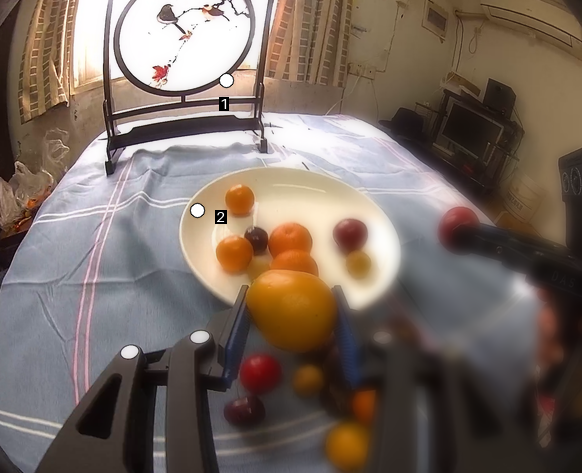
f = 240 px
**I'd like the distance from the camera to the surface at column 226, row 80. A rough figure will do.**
Along the camera's viewing axis, the surface at column 226, row 80 is 38 inches out.

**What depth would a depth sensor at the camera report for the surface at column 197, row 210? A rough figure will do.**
The surface at column 197, row 210 appears at a camera distance of 11 inches.

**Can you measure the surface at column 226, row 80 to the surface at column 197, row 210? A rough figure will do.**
A string stretched from the surface at column 226, row 80 to the surface at column 197, row 210 would measure 41 inches.

